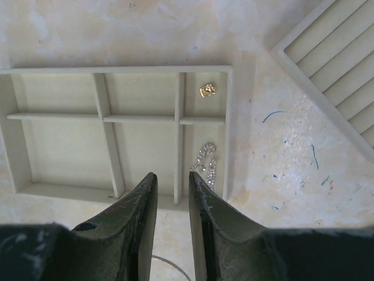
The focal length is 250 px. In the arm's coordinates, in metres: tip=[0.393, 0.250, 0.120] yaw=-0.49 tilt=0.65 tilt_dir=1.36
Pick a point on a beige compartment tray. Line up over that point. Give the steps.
Beige compartment tray: pixel (4, 127)
Where the gripper would land: (195, 139)
Offset right in the image: about -0.192 m
Offset up in the image: about 0.007 m
Image right, in the arm's axes = (cos(yaw), sin(yaw)) = (cos(-0.49), sin(-0.49)) = (0.882, -0.471)
Image up, in the arm's axes = (-sin(yaw), cos(yaw)) = (0.471, 0.882)
Move = offset right * image right + offset up * image up = -0.192 * (0.882, -0.471) + 0.007 * (0.471, 0.882) = (-0.166, 0.097) m
Goal = tip + move = (0.393, 0.250) + (-0.166, 0.097) = (0.227, 0.347) m
Length of the move = sqrt((-0.166)^2 + 0.097^2) = 0.192 m
Lined up to begin with (within 0.02 m)? 0.192 >= 0.02, so no
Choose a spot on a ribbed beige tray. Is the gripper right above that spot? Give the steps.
Ribbed beige tray: pixel (358, 76)
Where the gripper would land: (195, 139)
Offset right in the image: about 0.125 m
Offset up in the image: about 0.059 m
Image right, in the arm's axes = (cos(yaw), sin(yaw)) = (cos(-0.49), sin(-0.49)) = (0.882, -0.471)
Image up, in the arm's axes = (-sin(yaw), cos(yaw)) = (0.471, 0.882)
Move = offset right * image right + offset up * image up = 0.125 * (0.882, -0.471) + 0.059 * (0.471, 0.882) = (0.138, -0.007) m
Goal = tip + move = (0.393, 0.250) + (0.138, -0.007) = (0.531, 0.243) m
Length of the move = sqrt(0.138^2 + (-0.007)^2) = 0.138 m
Lined up (within 0.02 m)? 0.138 >= 0.02, so no
